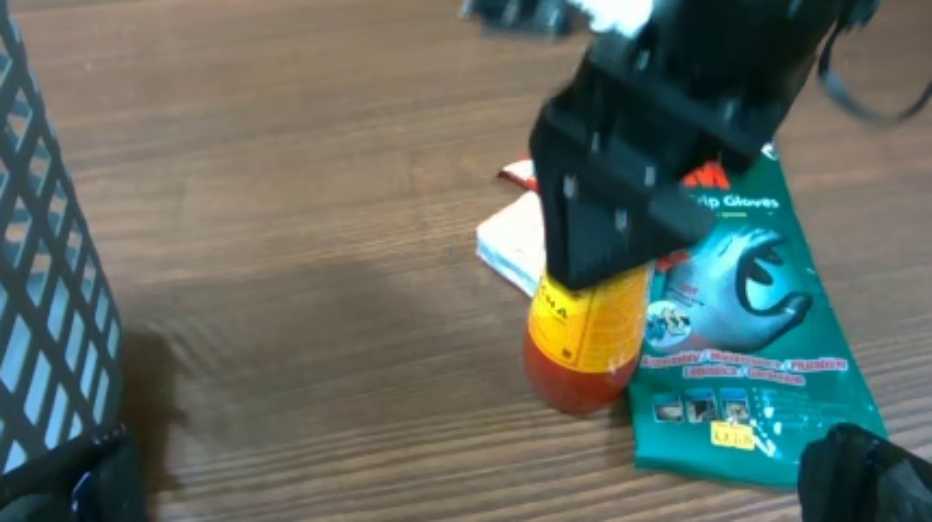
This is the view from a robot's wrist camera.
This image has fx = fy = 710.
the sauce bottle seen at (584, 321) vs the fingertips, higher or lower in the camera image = Higher
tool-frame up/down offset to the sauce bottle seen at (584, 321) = Down 11.8 cm
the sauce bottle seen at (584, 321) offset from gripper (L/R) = Right 4.7 cm
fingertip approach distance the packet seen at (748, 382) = 22.9 cm
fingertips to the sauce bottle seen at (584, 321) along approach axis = 20.2 cm
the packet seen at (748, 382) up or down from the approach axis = Down
